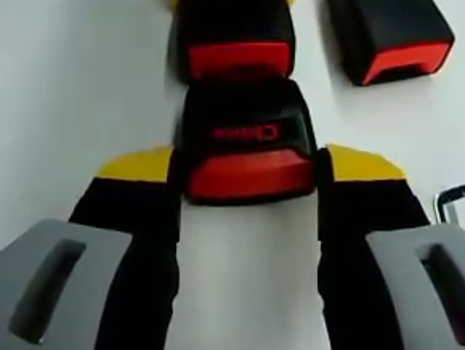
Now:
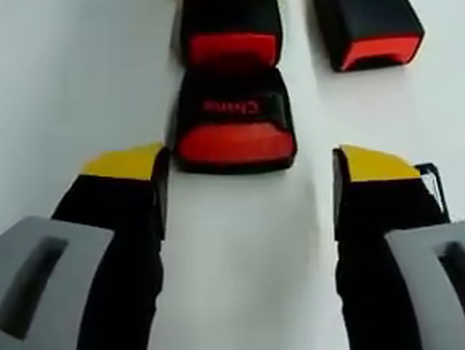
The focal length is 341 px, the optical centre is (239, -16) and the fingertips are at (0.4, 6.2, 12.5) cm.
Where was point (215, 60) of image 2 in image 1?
[220, 72]
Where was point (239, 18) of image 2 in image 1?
[244, 24]
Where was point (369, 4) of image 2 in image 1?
[392, 8]
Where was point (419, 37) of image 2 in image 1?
[448, 44]
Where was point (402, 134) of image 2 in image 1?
[431, 152]
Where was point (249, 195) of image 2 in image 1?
[269, 226]
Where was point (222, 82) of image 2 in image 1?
[229, 98]
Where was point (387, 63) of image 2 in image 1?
[412, 73]
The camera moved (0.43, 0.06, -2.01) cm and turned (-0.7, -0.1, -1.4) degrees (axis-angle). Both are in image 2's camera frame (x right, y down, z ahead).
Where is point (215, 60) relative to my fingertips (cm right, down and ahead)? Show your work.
In image 1: (220, 72)
Lens distortion: too large to triangulate
Estimated depth ≈ 16.0 cm
Right of the camera = (x - centre x) · depth / focal length = (215 - 239) · 16.0 / 341 = -1.1 cm
Down from the camera = (y - centre y) · depth / focal length = (60 - (-16)) · 16.0 / 341 = 3.6 cm
Offset = (right, down, depth) - fingertips = (-1.1, 3.6, 16.0) - (0.4, 6.2, 12.5) = (-1.5, -2.6, 3.5) cm
Between the fingers? no
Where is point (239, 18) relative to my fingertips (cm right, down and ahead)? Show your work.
In image 1: (244, 24)
Lens distortion: small
With the camera's turn undone = (244, 24) rotated by (0.7, 0.1, 1.4) degrees = (244, 20)
Disparity in x = 244 - 239 = 5 px, too small to triangulate
Estimated depth ≈ 16.5 cm
Right of the camera = (x - centre x) · depth / focal length = (239 - 239) · 16.5 / 341 = 0.0 cm
Down from the camera = (y - centre y) · depth / focal length = (18 - (-16)) · 16.5 / 341 = 1.6 cm
Offset = (right, down, depth) - fingertips = (0.0, 1.6, 16.5) - (0.4, 6.2, 12.5) = (-0.4, -4.6, 4.0) cm
Between the fingers? no
